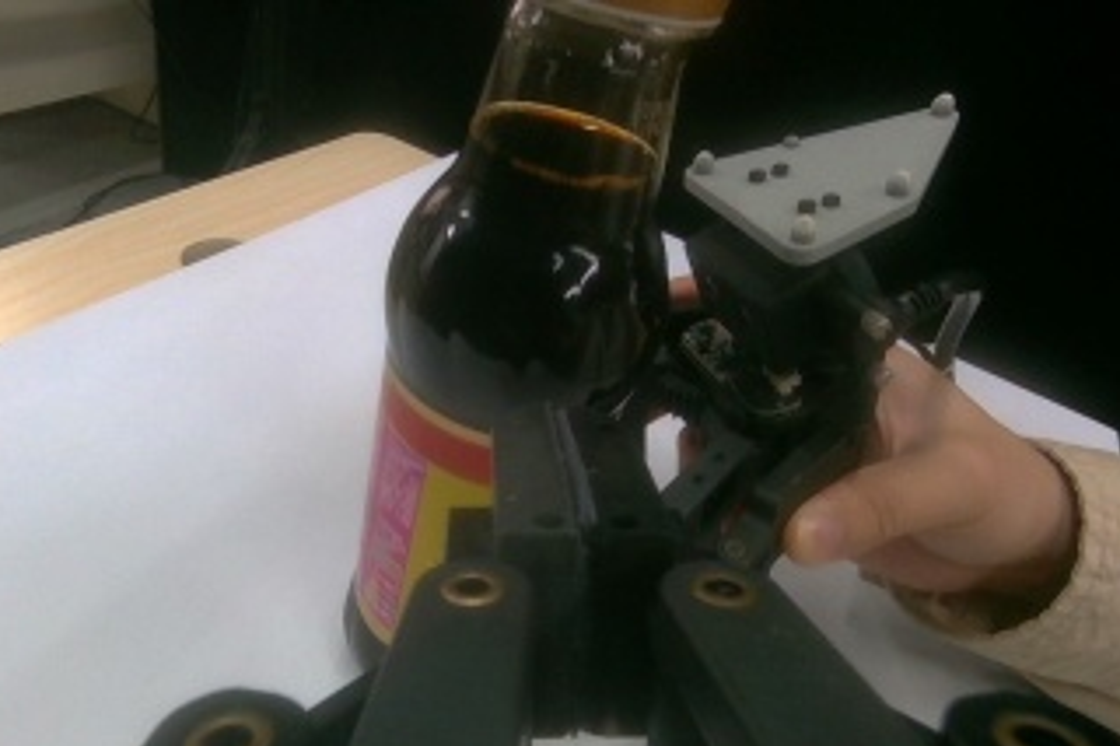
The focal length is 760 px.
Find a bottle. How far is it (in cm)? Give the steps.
Pixel: (526, 292)
Endpoints: (385, 301), (646, 352)
Apparent size = √((646 - 385)² + (352 - 301)²) = 266 px
True size ≈ 5.8 cm
Distance from the camera = focal length × true size / apparent size = 760 × 5.8 / 266 = 16.6 cm
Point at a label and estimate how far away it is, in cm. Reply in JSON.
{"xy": [432, 453], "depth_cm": 17.8}
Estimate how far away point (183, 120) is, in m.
1.544
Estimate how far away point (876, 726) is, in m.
0.054
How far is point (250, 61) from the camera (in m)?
1.311
